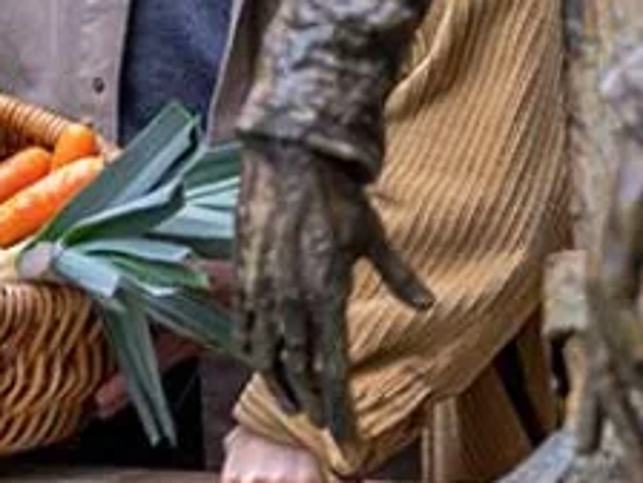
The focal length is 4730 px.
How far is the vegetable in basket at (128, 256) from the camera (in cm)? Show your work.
Edge pixels: (192, 111), (25, 278)
Actual size ~ 20.6 cm
Size in the image = sqrt((192 - 25)**2 + (278 - 111)**2) = 236 px
Depth = focal length * actual size / size in the image = 4730 * 20.6 / 236 = 412.9 cm
